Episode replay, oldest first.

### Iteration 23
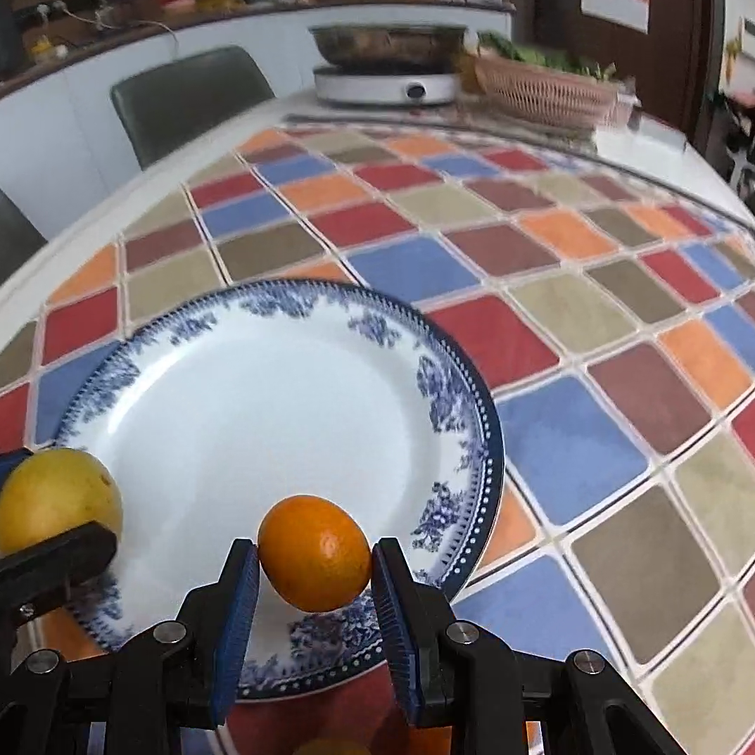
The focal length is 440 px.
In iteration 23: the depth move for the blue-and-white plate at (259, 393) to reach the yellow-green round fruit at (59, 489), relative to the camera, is closer
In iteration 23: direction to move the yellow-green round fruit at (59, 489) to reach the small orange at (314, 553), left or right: right

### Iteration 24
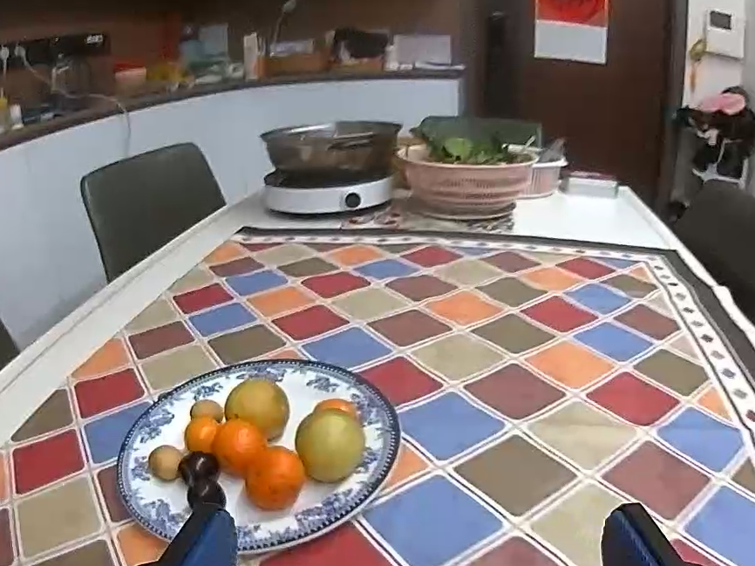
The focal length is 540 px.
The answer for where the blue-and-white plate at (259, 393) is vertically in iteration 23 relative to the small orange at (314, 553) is up.
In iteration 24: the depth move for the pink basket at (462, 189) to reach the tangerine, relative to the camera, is closer
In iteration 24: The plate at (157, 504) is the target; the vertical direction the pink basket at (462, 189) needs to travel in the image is down.
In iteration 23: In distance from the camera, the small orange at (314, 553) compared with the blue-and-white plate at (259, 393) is closer.
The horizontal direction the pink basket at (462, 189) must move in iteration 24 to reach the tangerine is left.
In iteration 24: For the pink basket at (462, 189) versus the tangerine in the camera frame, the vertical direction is up.
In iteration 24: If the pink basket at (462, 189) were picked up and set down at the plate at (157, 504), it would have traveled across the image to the left.
